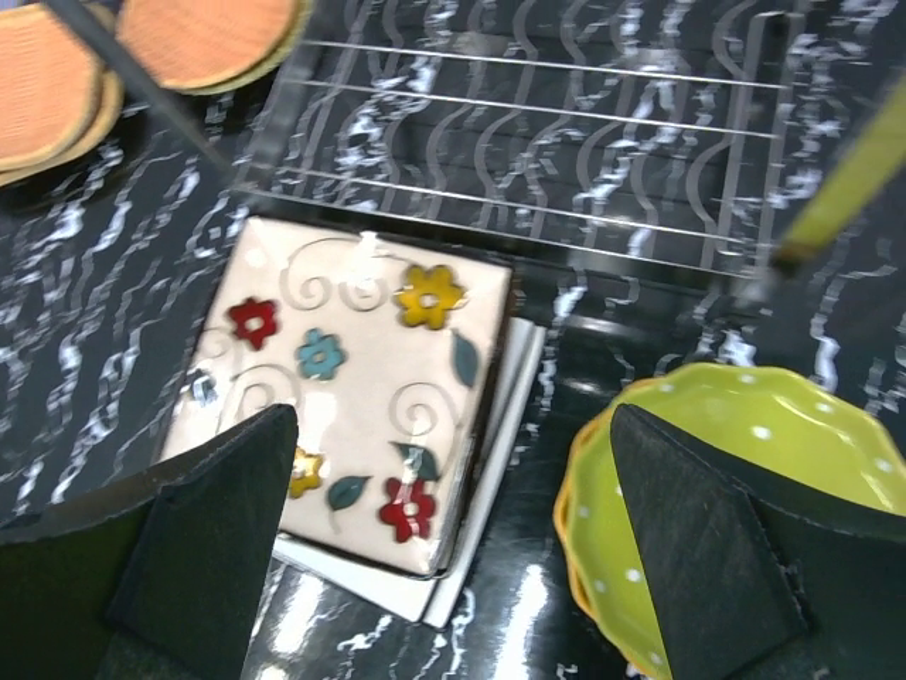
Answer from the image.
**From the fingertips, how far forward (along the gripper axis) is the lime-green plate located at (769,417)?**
About 10.3 cm

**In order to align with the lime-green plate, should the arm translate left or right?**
Right

